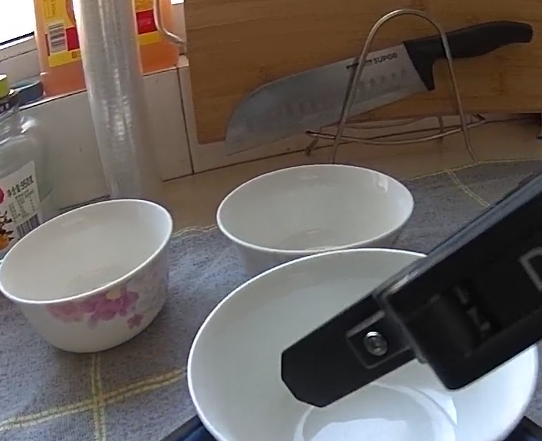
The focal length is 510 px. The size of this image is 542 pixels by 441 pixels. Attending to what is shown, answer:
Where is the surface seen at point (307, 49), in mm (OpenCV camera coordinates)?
(26, -143, 413)

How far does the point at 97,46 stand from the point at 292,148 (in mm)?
229

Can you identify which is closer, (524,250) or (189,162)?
(524,250)

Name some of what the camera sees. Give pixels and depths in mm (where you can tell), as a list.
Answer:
- wire stand [349,91]
- grey mat [26,409]: 241 mm

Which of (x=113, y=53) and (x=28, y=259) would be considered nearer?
(x=28, y=259)

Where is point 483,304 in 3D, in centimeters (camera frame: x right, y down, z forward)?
(2.8, 1.1, 6.4)

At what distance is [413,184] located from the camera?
0.424m

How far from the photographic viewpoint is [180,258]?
35.2 cm

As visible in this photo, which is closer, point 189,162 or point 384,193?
point 384,193

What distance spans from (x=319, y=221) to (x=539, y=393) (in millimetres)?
177

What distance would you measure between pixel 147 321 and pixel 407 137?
0.354m

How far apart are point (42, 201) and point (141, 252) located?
0.420ft

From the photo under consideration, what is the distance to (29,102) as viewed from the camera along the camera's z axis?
0.443 m

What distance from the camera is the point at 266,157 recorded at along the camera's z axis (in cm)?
51.5

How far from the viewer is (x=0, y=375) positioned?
10.67 inches

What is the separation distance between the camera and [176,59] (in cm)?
47.0

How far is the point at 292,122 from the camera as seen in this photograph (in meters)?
0.415

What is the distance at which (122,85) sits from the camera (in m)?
0.379
